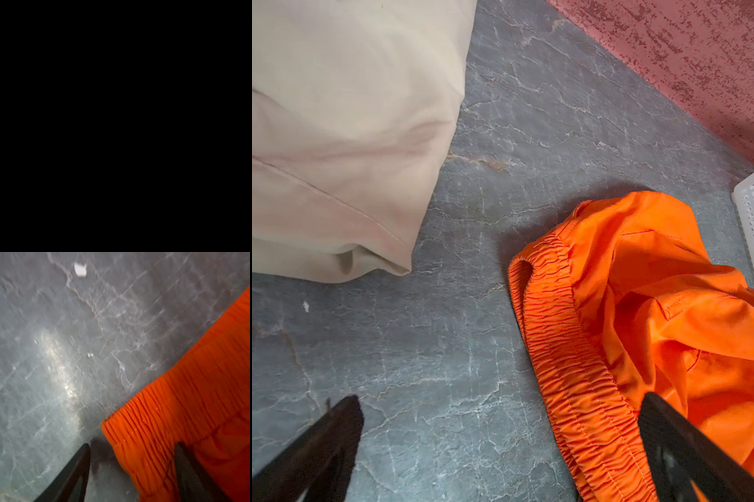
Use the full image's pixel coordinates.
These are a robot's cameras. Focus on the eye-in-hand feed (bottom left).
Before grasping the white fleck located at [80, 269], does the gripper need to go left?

yes

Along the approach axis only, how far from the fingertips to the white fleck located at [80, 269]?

Approx. 5.0 cm.

